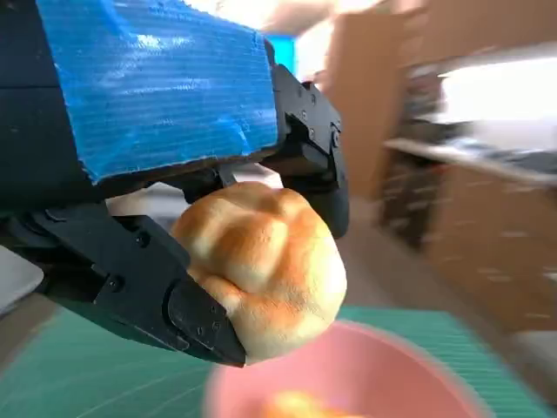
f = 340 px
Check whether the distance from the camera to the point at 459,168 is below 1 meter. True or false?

False

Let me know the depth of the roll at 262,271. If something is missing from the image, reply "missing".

0.12 meters

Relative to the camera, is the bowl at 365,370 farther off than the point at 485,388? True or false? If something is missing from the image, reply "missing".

False

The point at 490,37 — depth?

2.34 meters

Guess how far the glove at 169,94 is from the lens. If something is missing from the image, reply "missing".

missing

